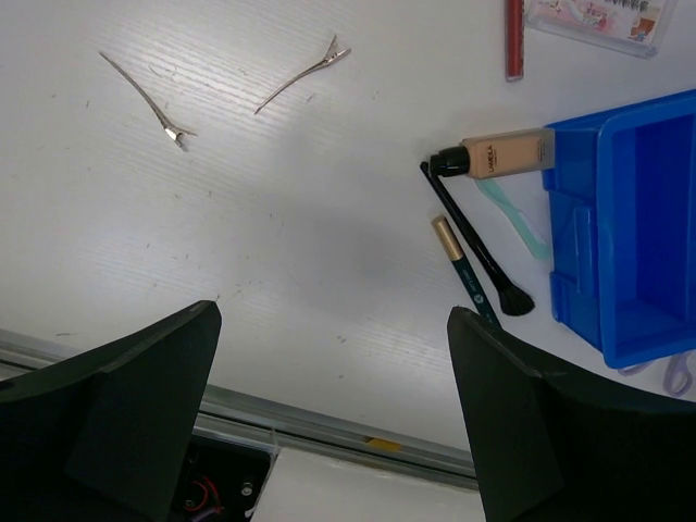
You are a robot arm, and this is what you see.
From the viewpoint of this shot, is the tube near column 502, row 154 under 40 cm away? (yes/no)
Yes
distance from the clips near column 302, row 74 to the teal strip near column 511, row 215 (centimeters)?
21.3 cm
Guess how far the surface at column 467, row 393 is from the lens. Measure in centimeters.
12.7 cm
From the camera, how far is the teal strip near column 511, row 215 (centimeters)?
37.9 cm
